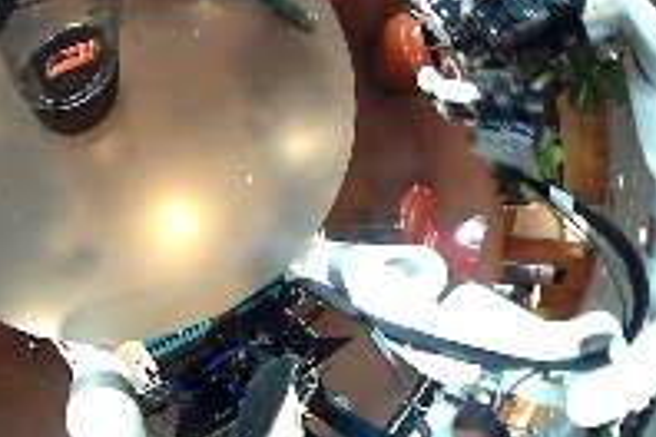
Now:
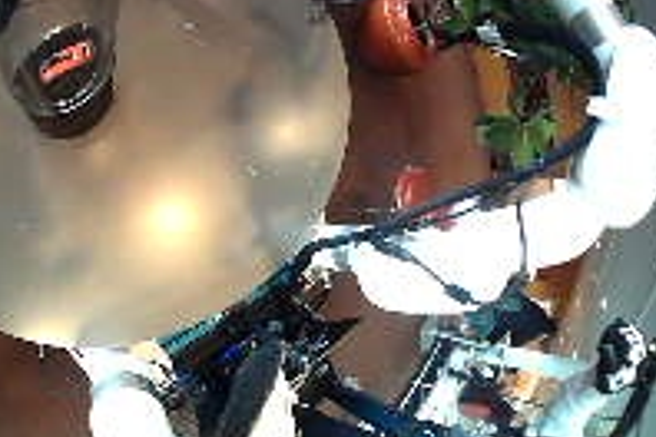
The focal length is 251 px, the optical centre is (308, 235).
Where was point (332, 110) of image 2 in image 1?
[338, 126]
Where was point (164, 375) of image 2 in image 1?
[147, 378]
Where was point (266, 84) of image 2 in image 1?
[272, 94]
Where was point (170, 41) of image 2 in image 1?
[179, 45]
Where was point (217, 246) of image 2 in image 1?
[210, 252]
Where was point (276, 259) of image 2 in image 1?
[273, 271]
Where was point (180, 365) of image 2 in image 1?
[165, 369]
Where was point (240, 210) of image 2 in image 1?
[236, 218]
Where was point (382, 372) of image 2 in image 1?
[373, 393]
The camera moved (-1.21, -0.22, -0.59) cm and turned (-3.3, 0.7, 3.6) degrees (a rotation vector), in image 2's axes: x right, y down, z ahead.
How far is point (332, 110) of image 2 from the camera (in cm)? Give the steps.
Same point in image 1: (338, 126)
Lens distortion: too large to triangulate
Depth ≈ 52.3 cm
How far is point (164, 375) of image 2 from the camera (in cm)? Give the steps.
Same point in image 1: (147, 378)
Lens distortion: too large to triangulate
Depth ≈ 38.1 cm
